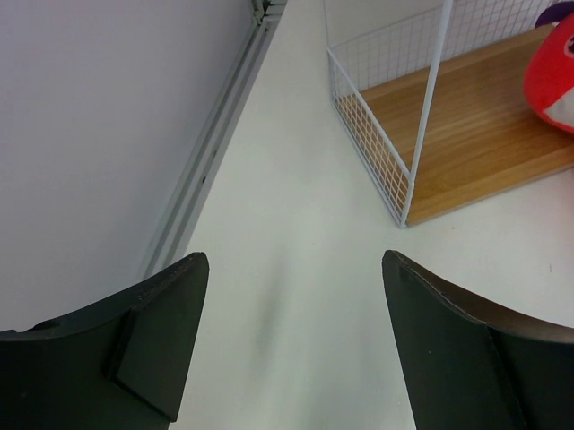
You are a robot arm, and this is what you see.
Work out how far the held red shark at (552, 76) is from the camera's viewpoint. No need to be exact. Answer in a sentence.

From the viewpoint of this photo, the held red shark at (552, 76) is 31 cm away.

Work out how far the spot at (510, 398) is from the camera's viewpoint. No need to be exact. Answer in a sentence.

From the viewpoint of this photo, the spot at (510, 398) is 6 cm away.

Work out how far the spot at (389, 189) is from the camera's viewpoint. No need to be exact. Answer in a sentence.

From the viewpoint of this photo, the spot at (389, 189) is 35 cm away.

